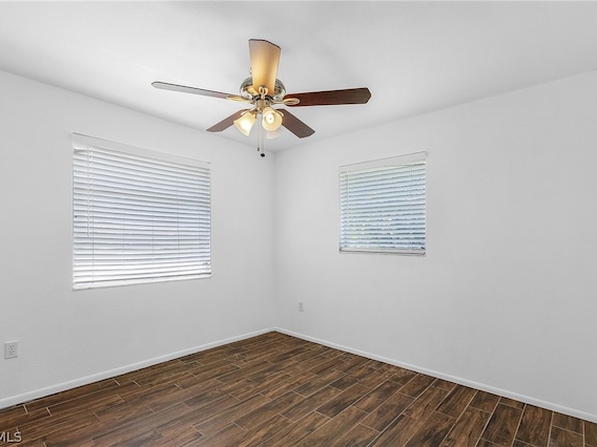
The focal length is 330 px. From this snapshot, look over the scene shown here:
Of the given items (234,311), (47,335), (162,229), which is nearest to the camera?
(47,335)

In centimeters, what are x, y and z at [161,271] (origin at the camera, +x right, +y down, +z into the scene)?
(-148, 51, 344)

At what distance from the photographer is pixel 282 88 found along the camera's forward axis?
6.91ft

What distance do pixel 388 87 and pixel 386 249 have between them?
5.42 ft

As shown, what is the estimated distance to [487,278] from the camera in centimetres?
291

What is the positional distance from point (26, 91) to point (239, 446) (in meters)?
3.10

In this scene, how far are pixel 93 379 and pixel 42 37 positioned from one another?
273 centimetres

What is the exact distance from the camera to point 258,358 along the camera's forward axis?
3557mm

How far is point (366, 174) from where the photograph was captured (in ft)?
12.3

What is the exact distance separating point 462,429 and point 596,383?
1.05 meters

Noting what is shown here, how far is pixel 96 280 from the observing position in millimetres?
2925

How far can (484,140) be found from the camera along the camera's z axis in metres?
2.94

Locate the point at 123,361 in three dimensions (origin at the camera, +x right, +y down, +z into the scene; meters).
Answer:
(-1.70, 1.34, 3.08)

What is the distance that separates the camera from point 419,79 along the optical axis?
2.62 meters

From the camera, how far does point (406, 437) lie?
219cm

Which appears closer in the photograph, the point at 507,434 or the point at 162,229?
the point at 507,434

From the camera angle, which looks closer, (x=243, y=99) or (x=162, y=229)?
(x=243, y=99)

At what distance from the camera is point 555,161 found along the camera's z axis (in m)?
2.62

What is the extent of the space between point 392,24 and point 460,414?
8.98ft

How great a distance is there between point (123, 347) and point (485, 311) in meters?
3.35

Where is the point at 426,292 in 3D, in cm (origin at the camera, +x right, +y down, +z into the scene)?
(125, 68, 326)

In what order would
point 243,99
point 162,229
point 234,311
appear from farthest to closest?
1. point 234,311
2. point 162,229
3. point 243,99

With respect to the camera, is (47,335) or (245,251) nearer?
(47,335)
